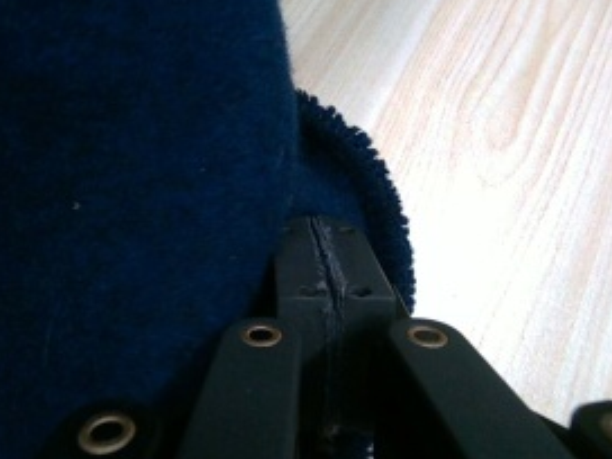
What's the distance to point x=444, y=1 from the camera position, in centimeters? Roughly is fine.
16 cm or so.
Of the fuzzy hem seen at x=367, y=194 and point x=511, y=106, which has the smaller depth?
The fuzzy hem seen at x=367, y=194.
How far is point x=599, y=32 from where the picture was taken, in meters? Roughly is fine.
It's 0.18 m away.
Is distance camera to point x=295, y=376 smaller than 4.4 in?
yes
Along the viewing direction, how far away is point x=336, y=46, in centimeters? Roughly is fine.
Somewhere near 15 cm.
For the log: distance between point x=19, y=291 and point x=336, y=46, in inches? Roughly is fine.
Just about 4 in.
